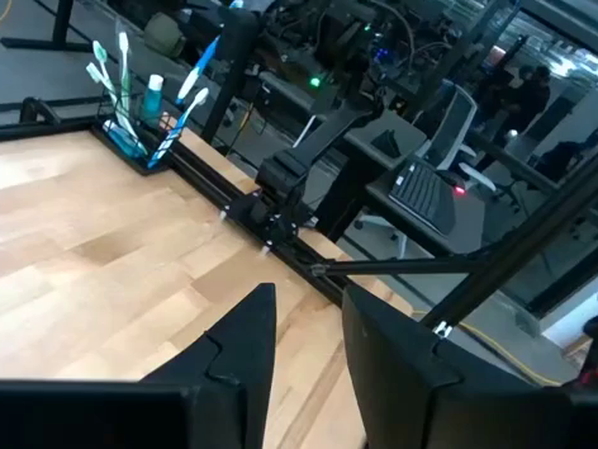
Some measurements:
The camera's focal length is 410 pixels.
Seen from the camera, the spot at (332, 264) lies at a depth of 74.3 cm.
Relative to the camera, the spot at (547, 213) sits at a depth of 57.5 cm.
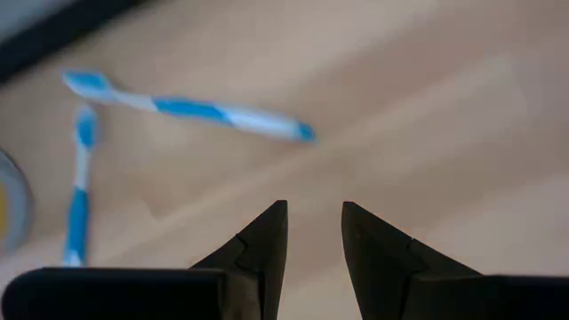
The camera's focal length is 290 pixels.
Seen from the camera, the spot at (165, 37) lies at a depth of 21.3 cm.
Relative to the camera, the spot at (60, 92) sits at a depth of 22.2 cm.
